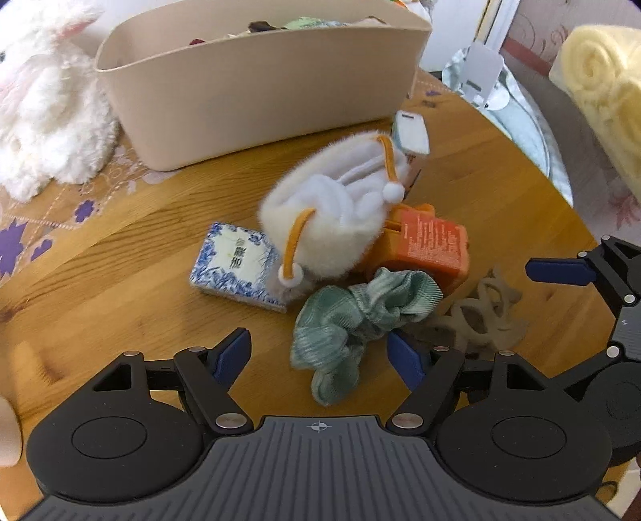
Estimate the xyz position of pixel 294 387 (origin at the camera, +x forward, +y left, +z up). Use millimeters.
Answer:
(180, 16, -79)

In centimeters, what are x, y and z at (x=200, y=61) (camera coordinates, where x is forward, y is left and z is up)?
(15.6, 8.1, 13.8)

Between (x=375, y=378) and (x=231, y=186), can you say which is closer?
(x=375, y=378)

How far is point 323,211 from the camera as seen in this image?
0.14 metres

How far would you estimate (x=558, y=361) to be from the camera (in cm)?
19.5

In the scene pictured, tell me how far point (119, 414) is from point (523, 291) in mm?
293

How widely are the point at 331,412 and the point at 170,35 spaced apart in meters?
0.45

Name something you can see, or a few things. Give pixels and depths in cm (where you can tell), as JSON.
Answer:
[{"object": "blue-and-white patterned box", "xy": [236, 265], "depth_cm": 18.9}, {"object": "patterned cloth", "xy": [60, 209]}, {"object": "beige bin", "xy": [257, 88], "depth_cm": 20.3}, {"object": "white plush rabbit", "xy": [44, 112]}, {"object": "green scrunchie", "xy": [353, 321], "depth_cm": 12.5}, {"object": "orange box", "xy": [429, 249]}]

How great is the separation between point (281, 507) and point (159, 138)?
0.25 m

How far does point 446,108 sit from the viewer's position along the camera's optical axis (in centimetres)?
35.0

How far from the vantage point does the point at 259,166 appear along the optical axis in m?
0.27

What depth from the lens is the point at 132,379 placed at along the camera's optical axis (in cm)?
7.1

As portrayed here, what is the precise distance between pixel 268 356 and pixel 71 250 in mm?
217

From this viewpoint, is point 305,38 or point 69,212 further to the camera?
point 69,212

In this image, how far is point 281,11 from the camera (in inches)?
11.36

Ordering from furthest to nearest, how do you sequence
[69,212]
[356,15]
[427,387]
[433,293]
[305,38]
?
[356,15]
[69,212]
[305,38]
[433,293]
[427,387]

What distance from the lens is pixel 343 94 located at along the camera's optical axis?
9.48 inches

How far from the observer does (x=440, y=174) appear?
0.925 ft
